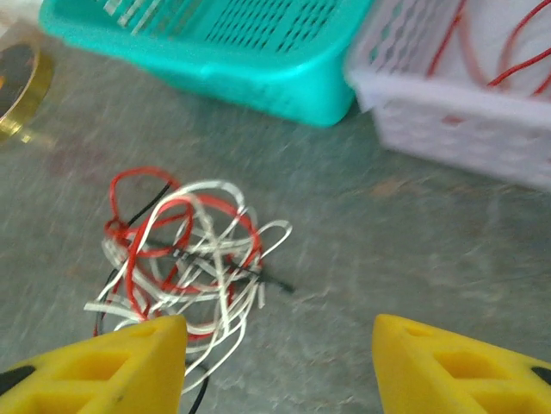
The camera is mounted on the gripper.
<question>Should the gripper go up or down in the frame to approach the teal basket at (269, 56)?</question>
<answer>up</answer>
<question>In the camera's frame, what displacement brings the teal basket at (269, 56) to where the white basket at (500, 138) is? Give left/right, up/down and forward/back. Use inches.</question>
<answer>right: 4, down: 1, forward: 0</answer>
